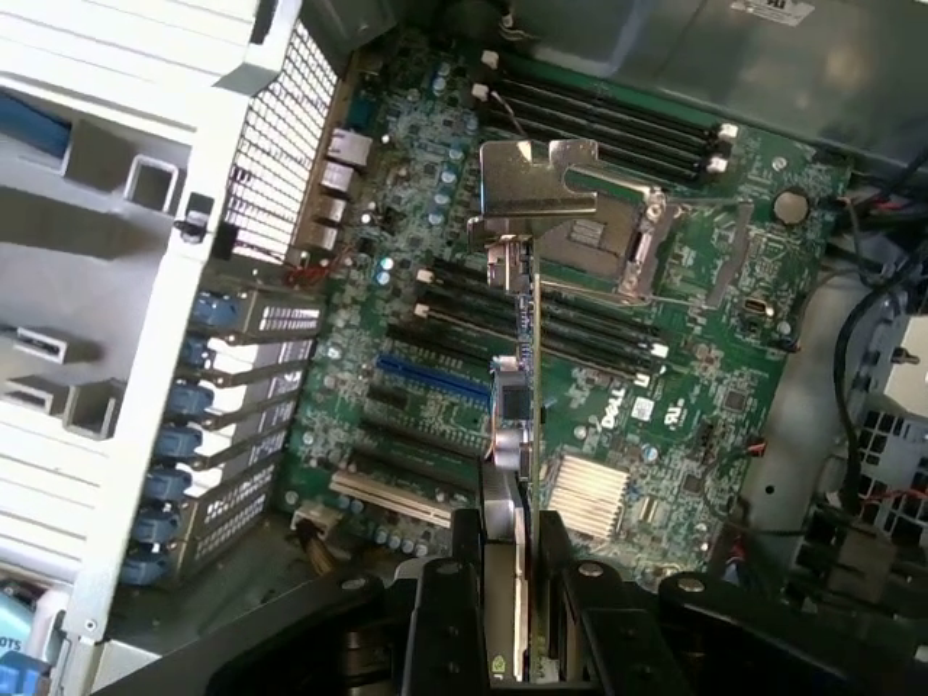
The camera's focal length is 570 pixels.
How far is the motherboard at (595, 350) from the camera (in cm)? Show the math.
Real size ≈ 29.3 cm
Edge pixels: (315, 267), (771, 402)
Size in pixels = √((771 - 315)² + (402 - 267)²) = 476 px
Distance = focal length · real size / size in pixels = 570 · 29.3 / 476 = 35.1 cm
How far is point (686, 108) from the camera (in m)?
0.342
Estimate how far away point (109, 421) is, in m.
0.355
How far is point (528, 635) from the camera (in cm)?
13.0
